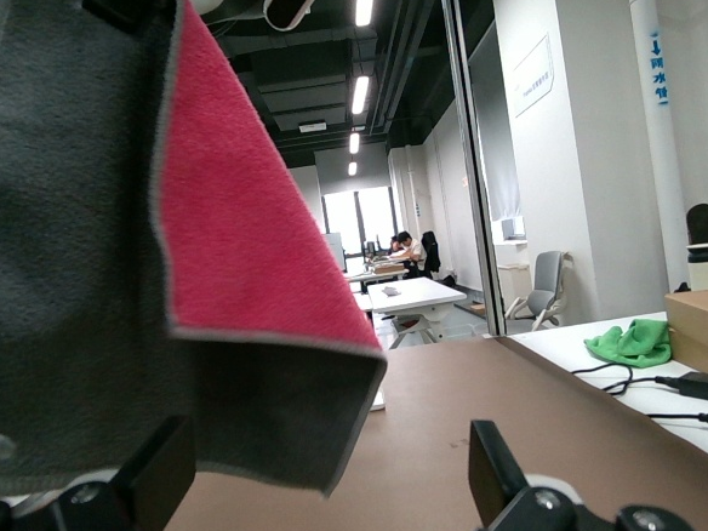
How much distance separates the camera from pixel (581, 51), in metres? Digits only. 2.52
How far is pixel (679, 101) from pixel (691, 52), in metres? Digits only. 0.26
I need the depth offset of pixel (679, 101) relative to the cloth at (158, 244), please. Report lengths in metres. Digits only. 2.23
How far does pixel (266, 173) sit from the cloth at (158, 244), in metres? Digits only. 0.05
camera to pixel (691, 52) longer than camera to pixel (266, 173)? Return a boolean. True
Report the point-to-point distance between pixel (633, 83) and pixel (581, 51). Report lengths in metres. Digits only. 0.33
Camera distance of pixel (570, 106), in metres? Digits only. 2.55
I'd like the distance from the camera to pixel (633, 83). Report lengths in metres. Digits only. 2.49
